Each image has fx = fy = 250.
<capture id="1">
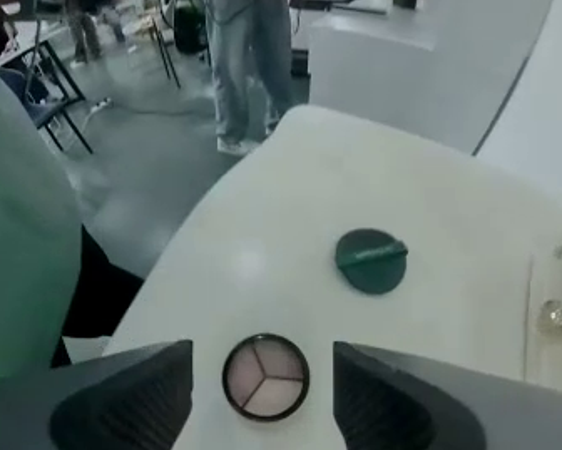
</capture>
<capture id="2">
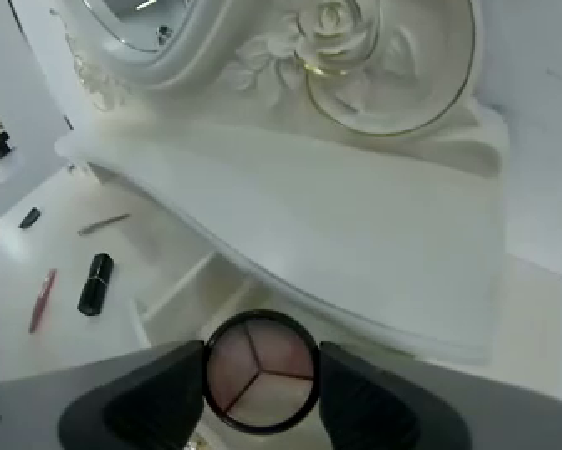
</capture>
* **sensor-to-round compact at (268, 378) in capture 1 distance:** 0.142 m.
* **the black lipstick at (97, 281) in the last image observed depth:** 0.236 m.
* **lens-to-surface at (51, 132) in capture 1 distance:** 1.163 m.
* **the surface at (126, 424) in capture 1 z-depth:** 0.049 m.
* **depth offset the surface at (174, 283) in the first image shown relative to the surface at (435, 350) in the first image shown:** 0.033 m.
